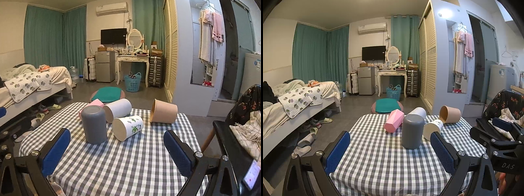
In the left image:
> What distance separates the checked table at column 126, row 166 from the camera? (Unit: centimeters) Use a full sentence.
The checked table at column 126, row 166 is at a depth of 23.2 centimeters.
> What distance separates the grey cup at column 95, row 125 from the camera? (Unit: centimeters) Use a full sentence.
The grey cup at column 95, row 125 is at a depth of 28.3 centimeters.
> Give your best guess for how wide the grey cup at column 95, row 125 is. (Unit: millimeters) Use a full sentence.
The grey cup at column 95, row 125 is approximately 66 millimeters in width.
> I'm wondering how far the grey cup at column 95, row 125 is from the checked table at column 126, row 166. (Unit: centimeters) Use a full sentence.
A straight line from the checked table at column 126, row 166 to the grey cup at column 95, row 125 would be 13.3 centimeters long.
